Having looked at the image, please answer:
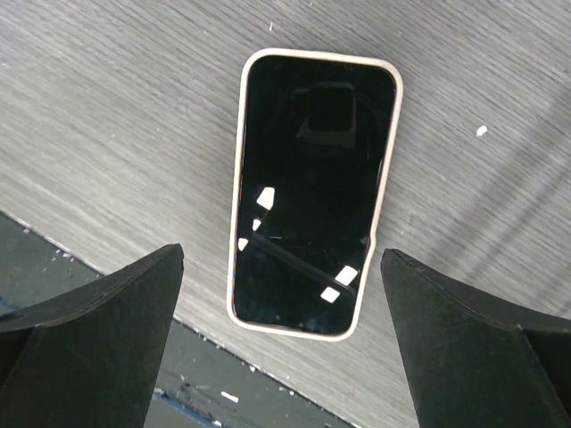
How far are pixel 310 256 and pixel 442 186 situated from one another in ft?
0.256

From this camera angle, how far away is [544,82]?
0.159 metres

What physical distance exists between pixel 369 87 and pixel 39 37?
0.170 metres

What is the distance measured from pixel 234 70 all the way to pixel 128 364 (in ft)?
0.451

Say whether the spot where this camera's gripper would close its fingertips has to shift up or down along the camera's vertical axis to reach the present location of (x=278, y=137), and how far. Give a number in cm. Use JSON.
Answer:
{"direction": "up", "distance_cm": 5.6}

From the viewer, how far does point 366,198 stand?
0.179m

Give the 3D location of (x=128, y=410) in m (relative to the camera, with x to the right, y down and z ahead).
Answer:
(-0.046, 0.057, 0.099)

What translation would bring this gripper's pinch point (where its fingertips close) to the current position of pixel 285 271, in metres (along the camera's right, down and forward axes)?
(0.002, 0.014, 0.046)

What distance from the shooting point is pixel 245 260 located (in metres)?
0.196

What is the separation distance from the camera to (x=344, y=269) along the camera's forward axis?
0.192m

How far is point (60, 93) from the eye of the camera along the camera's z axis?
18.6 centimetres

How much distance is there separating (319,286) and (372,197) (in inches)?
2.29

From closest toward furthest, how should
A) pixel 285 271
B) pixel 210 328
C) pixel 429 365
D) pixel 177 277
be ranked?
pixel 429 365 < pixel 177 277 < pixel 285 271 < pixel 210 328

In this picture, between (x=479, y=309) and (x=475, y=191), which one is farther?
(x=475, y=191)

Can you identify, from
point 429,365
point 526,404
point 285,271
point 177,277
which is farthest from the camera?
point 285,271

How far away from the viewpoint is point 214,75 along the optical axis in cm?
17.5

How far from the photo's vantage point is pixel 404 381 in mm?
216

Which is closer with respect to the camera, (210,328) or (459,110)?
(459,110)

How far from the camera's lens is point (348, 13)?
0.526ft

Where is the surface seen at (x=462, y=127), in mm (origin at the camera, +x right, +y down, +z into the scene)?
(86, -42, 169)

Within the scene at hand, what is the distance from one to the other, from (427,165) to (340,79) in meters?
0.062

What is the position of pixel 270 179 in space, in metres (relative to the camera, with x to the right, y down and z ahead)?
(-0.008, -0.018, 0.181)

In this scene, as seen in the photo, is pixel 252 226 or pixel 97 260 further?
pixel 97 260

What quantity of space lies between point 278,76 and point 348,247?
0.308 feet

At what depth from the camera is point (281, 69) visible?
0.537 ft

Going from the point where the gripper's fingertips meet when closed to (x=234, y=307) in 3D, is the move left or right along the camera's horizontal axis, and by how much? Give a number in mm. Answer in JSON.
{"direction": "left", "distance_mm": 28}

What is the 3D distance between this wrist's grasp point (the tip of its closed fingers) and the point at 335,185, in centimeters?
5.2
